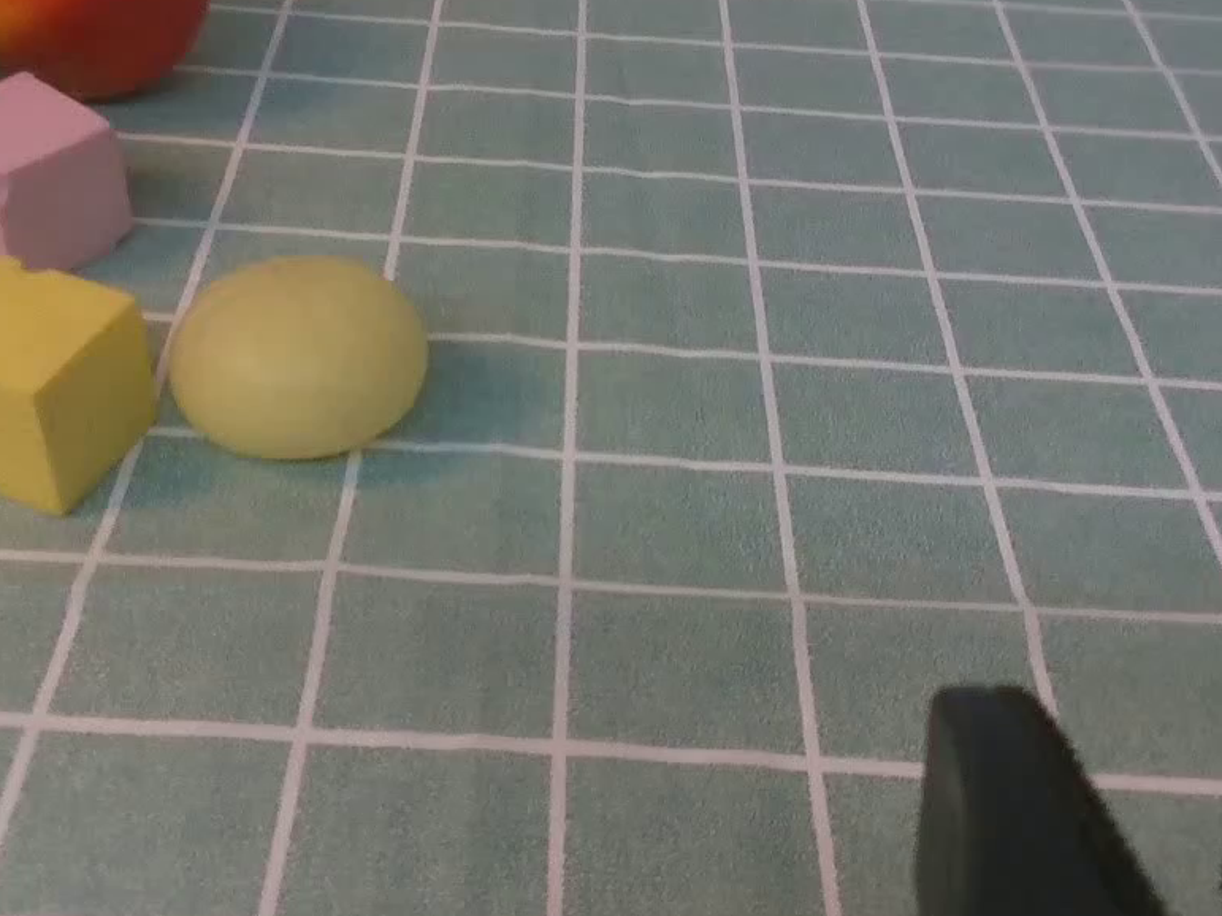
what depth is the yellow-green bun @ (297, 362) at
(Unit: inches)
From where the picture was taken, the yellow-green bun @ (297, 362) is about 11.9 inches away.
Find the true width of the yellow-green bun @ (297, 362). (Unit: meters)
The yellow-green bun @ (297, 362) is approximately 0.055 meters in width.
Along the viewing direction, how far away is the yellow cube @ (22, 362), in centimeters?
The yellow cube @ (22, 362) has a depth from the camera of 28.7 centimeters.
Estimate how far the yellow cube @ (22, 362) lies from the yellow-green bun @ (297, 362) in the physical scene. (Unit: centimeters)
The distance of the yellow-green bun @ (297, 362) from the yellow cube @ (22, 362) is about 5.4 centimeters.
